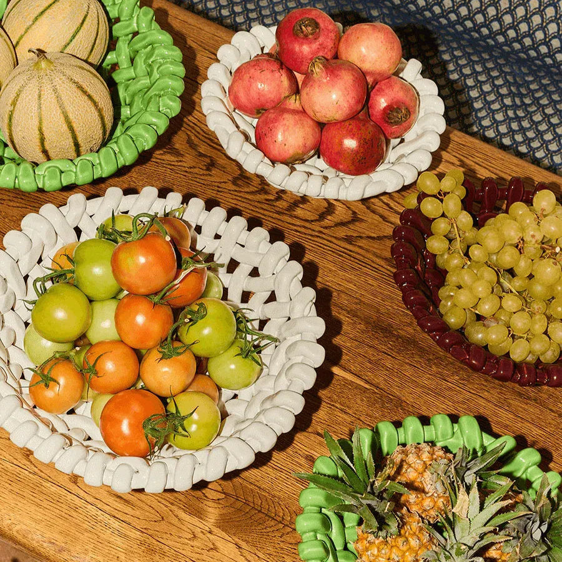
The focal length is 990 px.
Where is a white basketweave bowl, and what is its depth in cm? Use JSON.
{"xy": [315, 168], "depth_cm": 123.0}
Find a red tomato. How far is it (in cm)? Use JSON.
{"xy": [128, 421], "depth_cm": 96.9}
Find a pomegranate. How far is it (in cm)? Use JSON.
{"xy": [260, 85], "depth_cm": 119.3}
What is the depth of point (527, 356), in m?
1.090
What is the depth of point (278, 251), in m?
1.093
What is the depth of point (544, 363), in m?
1.097
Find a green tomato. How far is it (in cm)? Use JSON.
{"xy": [95, 269], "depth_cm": 101.9}
